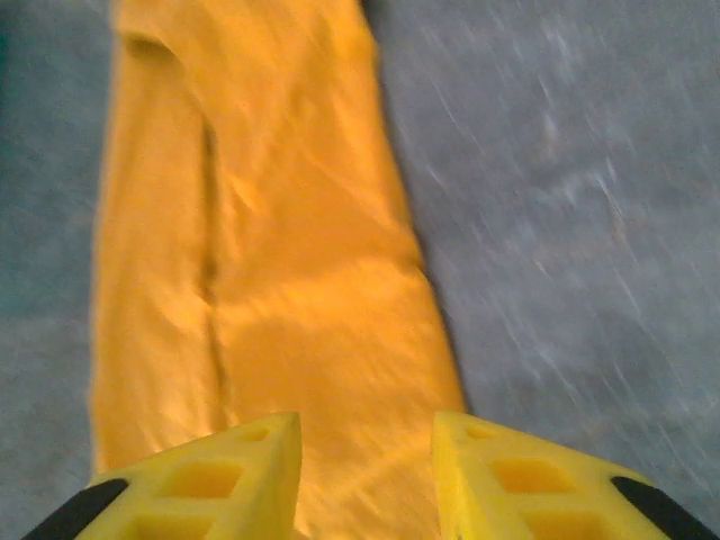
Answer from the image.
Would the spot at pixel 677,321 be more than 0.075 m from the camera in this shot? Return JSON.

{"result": true}

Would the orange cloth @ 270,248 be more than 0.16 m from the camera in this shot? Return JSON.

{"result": true}

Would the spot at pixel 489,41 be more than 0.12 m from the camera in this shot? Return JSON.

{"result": true}

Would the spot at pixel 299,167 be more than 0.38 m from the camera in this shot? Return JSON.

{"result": false}

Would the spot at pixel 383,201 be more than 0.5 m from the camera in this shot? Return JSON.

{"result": false}

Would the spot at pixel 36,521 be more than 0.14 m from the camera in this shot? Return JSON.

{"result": true}

